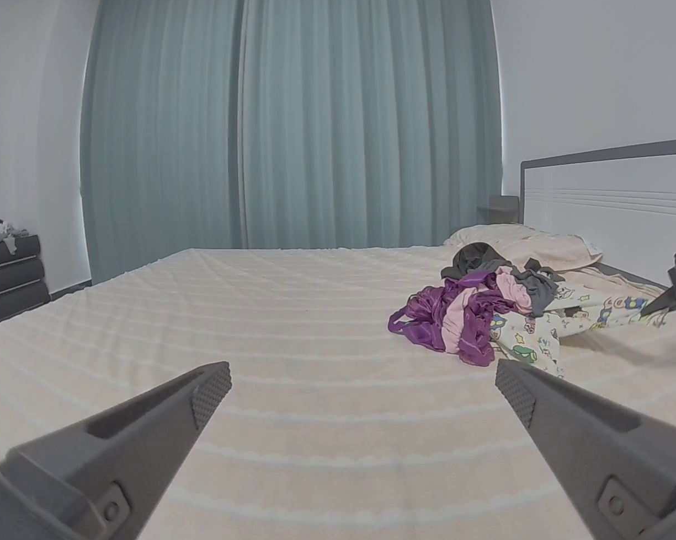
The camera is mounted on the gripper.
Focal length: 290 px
Where along the depth axis is the spot at (229, 400), counting from the camera? In cm, please.
Answer:
Approximately 42.1 cm.
Guess how far the spot at (337, 418) is from the lens. In cm, please.
Answer:
Approximately 39.1 cm.
Order the spot at (117, 57) and the spot at (205, 464) by distance to the camera: which is closest?
Answer:
The spot at (205, 464).
How far apart are the spot at (229, 400) and the spot at (337, 418) in real space, point to point? In cm, please.
Answer:
Approximately 16.7 cm.
Is the separation between the spot at (522, 161) and the camera under 70 cm? (yes/no)
Answer:
No.
If I'm looking through this camera, how far away is the spot at (203, 455)? In cm, please.
Answer:
Approximately 31.7 cm.
Find the distance between the spot at (613, 243) and the camera. In cm, please.
Answer:
Approximately 74.1 cm.
